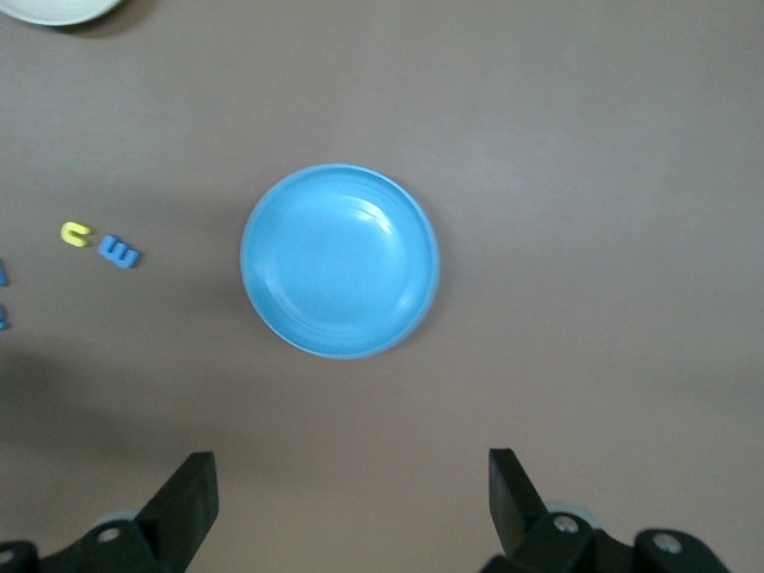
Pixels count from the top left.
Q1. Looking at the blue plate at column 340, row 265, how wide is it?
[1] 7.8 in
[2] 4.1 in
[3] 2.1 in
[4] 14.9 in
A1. 1

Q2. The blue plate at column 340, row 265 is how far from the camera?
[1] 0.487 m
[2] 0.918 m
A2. 1

